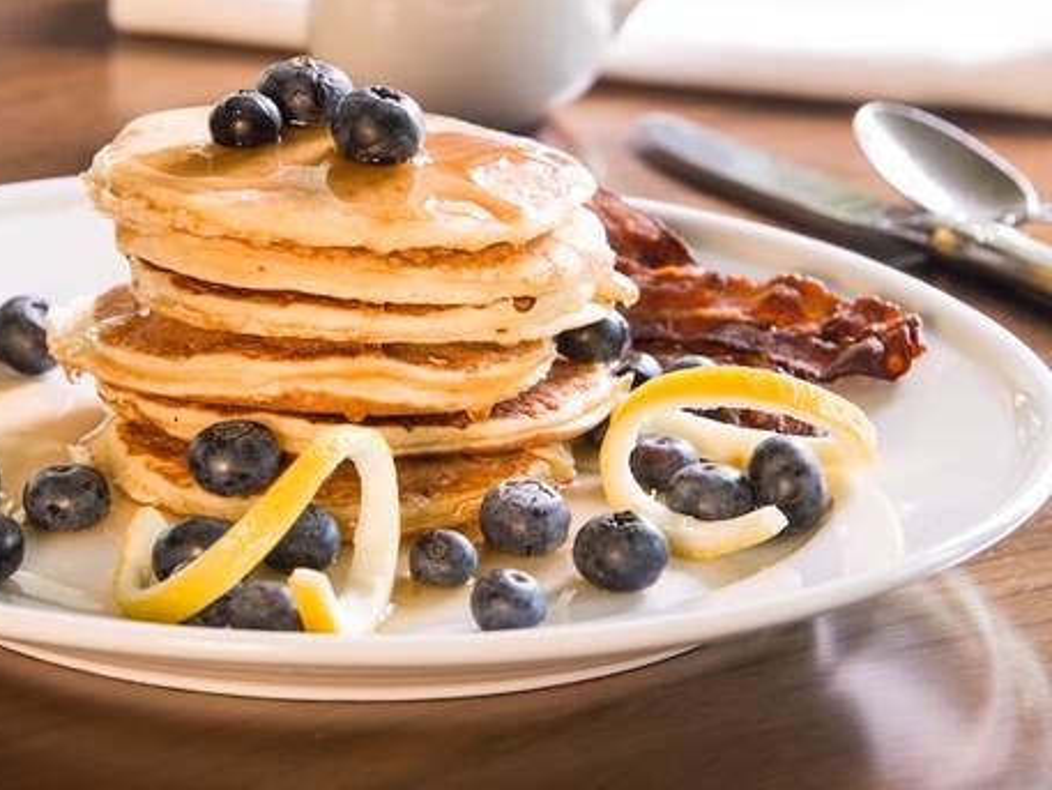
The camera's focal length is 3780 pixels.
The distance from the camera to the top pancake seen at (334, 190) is 68.0 centimetres.
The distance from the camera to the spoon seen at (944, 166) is 81.8 centimetres.
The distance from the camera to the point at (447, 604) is 64.6 centimetres.
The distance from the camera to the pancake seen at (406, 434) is 68.2 centimetres.
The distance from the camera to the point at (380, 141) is 68.2 centimetres.
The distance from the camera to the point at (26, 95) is 89.5 centimetres.
